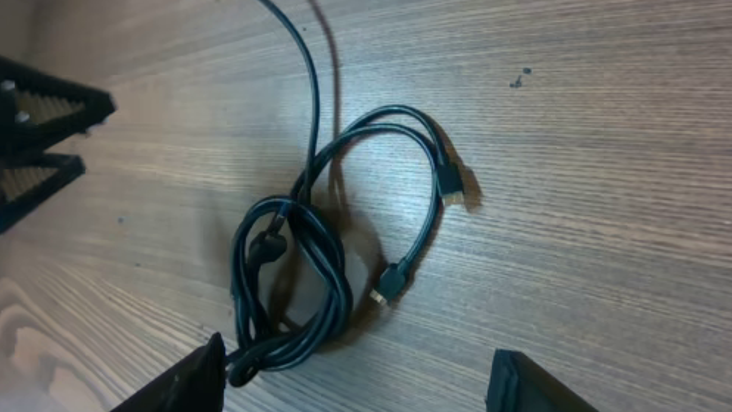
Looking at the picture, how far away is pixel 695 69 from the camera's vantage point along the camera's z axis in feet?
0.759

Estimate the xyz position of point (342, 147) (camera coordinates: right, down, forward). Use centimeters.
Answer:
(-1.7, -4.3, 35.4)

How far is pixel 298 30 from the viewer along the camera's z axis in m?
0.401

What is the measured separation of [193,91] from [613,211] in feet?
1.305

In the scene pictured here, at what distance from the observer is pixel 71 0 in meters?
0.703

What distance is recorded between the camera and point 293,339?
322mm

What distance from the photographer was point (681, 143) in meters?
0.231

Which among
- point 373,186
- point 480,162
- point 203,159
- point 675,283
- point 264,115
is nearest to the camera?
point 675,283

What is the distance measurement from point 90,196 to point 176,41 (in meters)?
0.216

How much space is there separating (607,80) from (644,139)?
3.8 centimetres

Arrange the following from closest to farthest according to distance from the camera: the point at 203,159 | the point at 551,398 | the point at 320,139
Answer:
the point at 551,398
the point at 320,139
the point at 203,159

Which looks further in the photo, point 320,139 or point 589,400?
point 320,139

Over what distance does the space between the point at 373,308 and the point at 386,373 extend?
41 millimetres

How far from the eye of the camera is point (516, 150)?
0.910 feet

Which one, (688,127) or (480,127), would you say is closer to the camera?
(688,127)

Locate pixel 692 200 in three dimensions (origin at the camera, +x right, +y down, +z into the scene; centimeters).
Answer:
(15.4, -0.2, 22.5)

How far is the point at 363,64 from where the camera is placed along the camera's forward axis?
35.4cm

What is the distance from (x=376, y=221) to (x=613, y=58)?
0.171m

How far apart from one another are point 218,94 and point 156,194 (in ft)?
0.412

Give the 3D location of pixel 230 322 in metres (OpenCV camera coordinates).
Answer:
(-0.112, 0.096, 0.394)

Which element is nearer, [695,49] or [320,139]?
[695,49]

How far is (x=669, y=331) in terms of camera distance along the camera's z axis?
8.77 inches

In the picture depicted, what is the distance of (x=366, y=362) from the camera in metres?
0.314
